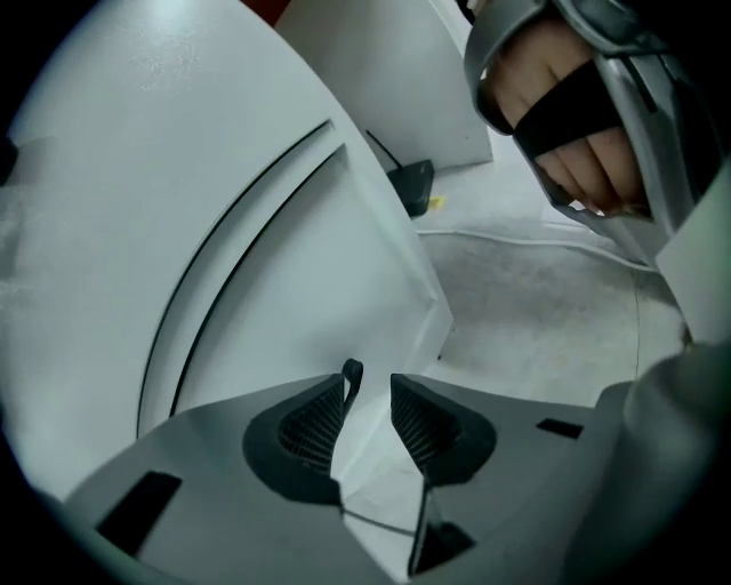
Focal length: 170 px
Seen from the camera, the spot at (x=433, y=361) lies at a depth of 23.5cm.
The range from the camera to the spot at (x=383, y=190) is 9.7cm.
Of the spot at (x=460, y=285) and the spot at (x=408, y=201), the one sitting further away is the spot at (x=408, y=201).
The camera sees the spot at (x=467, y=350) at a depth of 22.6cm.
From the lens, the spot at (x=476, y=224) is about 31.8cm away.
As the crow flies, the spot at (x=238, y=152) to the spot at (x=467, y=350) is 29.6cm.
